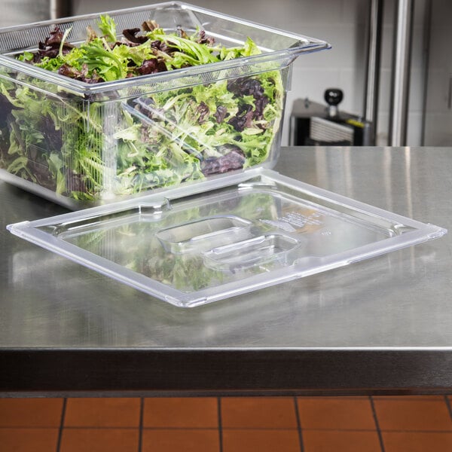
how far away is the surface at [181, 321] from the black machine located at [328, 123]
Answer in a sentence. As the crow flies, the black machine located at [328, 123] to the surface at [181, 321] is 115.8cm.
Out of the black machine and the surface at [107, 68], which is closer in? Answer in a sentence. Of the black machine and the surface at [107, 68], the shallower in depth is the surface at [107, 68].
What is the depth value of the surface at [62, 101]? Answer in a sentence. Looking through the camera, the surface at [62, 101] is about 118.1cm away.
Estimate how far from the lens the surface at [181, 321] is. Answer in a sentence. In this image, the depth of the surface at [181, 321] is roughly 107.7cm.
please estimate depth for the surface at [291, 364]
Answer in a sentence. By my estimate, the surface at [291, 364] is 105.1cm from the camera.
